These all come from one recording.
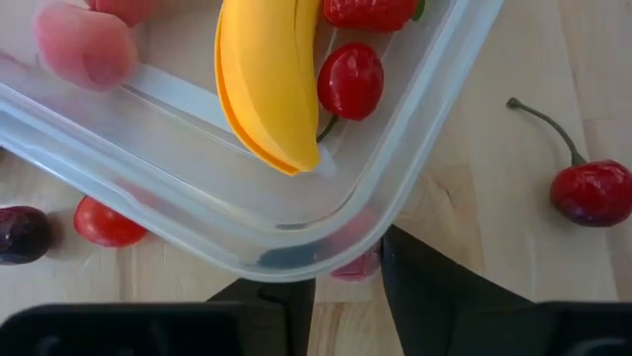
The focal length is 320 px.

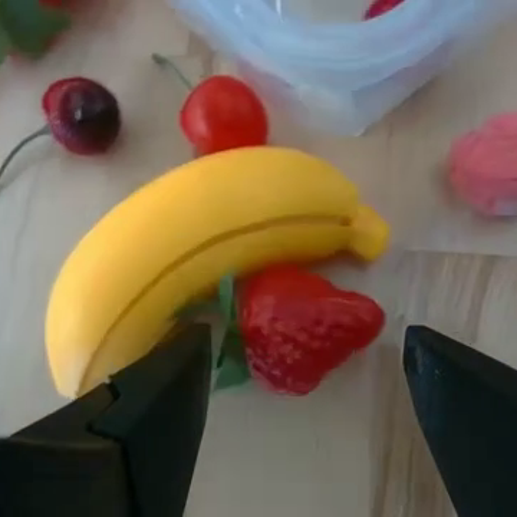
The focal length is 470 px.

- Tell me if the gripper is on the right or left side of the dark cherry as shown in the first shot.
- Right
